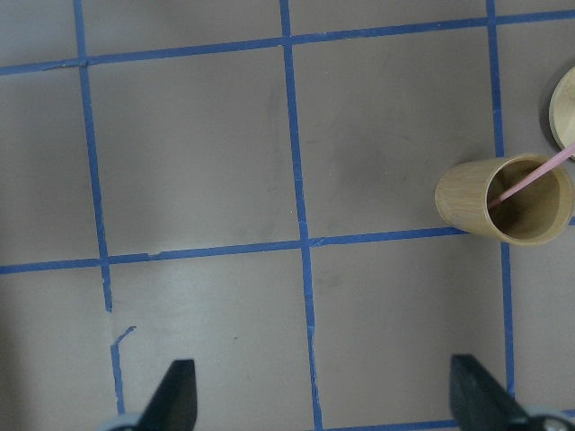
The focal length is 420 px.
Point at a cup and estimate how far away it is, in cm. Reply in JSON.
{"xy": [534, 215], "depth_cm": 41.0}
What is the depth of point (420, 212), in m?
0.492
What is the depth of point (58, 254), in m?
0.508
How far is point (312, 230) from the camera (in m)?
0.497
